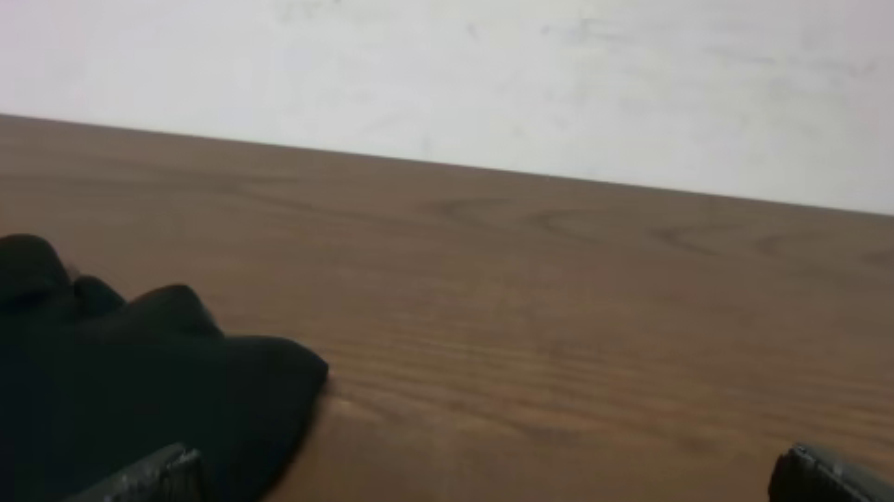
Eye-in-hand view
For the fingertips to be even with the dark cloth at pixel 58,376, the arm must advance 14 centimetres.
With the gripper as reference, the dark cloth at pixel 58,376 sits to the left.
